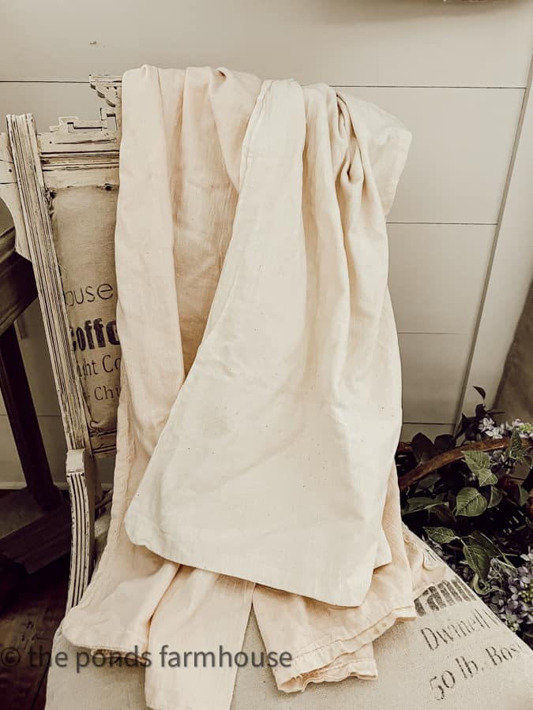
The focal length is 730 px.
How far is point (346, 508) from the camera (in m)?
0.97
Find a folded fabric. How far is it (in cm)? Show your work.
Position in the image: (266, 330)
Endpoints: (223, 73), (286, 590)
Size in pixels = sqrt((286 - 223)^2 + (590 - 73)^2) = 521 px
Actual size: about 70.0 cm
Depth = focal length * actual size / size in pixels = 730 * 70.0 / 521 = 98.1 cm
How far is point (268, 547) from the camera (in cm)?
97.6
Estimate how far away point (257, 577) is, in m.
0.96
